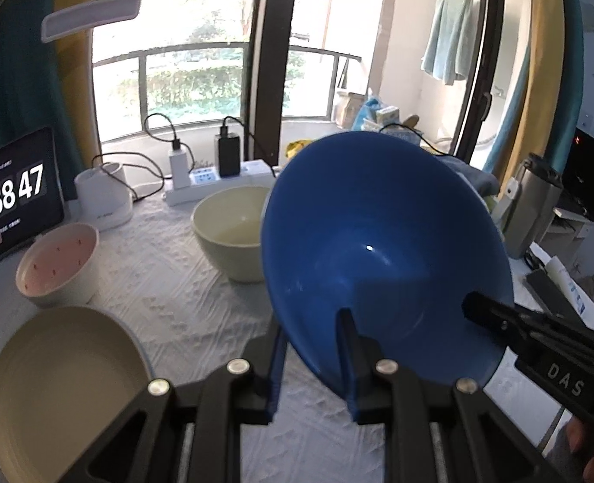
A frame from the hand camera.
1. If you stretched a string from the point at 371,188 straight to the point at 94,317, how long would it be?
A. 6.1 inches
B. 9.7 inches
B
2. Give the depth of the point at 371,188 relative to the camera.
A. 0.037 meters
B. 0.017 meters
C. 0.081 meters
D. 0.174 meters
D
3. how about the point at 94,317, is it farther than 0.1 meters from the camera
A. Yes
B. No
A
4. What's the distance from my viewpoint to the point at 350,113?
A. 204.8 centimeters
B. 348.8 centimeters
A
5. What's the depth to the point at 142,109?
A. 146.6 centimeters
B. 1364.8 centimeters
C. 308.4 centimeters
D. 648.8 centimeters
A
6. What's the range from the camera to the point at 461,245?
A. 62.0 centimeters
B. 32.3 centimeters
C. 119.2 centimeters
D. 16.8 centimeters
D
